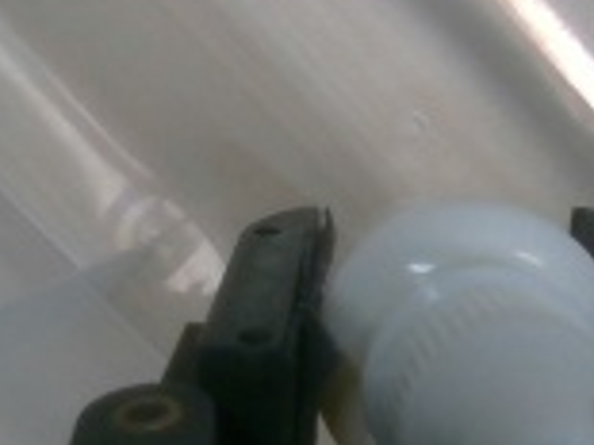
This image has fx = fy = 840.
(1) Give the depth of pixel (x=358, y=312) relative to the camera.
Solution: 8.4 cm
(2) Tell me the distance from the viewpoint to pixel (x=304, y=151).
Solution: 16.6 cm
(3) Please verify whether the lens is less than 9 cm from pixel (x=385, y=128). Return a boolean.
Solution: false
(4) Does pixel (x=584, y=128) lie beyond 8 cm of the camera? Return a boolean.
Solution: true
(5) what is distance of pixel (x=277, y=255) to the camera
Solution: 9.5 cm
